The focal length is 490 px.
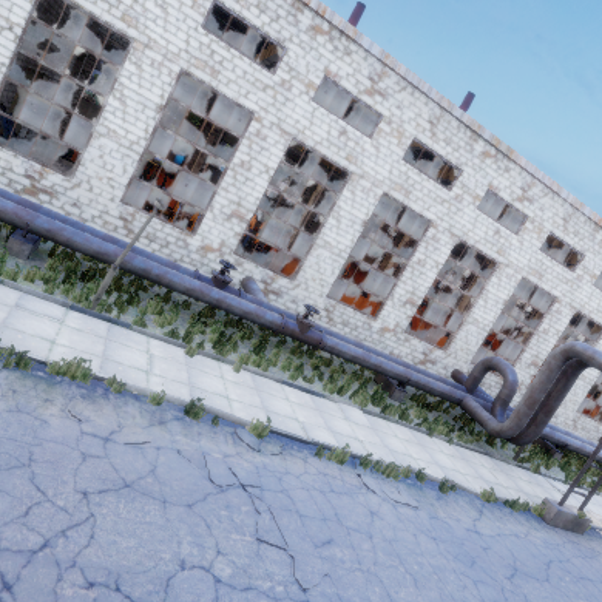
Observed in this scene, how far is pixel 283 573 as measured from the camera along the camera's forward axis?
7.55m

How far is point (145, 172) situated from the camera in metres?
29.8

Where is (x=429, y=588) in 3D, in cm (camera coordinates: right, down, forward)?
(238, 525, 894)

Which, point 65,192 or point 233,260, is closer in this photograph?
point 65,192

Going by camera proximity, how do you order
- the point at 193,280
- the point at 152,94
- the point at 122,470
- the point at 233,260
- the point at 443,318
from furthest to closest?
the point at 443,318 → the point at 233,260 → the point at 152,94 → the point at 193,280 → the point at 122,470

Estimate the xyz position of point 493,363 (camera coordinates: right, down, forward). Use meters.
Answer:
(8.13, 2.62, 20.35)

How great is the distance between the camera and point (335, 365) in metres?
19.4

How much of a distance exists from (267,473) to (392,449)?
5512 mm

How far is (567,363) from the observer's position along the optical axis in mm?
17397

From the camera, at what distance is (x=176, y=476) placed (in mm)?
8471

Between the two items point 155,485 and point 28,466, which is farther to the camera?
point 155,485

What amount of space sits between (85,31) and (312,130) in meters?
19.5

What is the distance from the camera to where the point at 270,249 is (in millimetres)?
25018

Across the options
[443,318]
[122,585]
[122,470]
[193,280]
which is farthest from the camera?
[443,318]

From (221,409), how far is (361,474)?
11.9ft

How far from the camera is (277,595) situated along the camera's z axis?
7098mm

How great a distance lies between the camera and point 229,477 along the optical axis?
907cm

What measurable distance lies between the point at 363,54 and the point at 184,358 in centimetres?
1330

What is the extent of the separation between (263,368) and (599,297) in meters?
20.8

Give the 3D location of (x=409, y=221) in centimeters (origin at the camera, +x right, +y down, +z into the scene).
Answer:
(918, -664, 4064)

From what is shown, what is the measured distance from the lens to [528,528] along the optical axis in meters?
13.8

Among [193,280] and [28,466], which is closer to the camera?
[28,466]

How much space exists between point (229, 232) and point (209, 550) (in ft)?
45.3
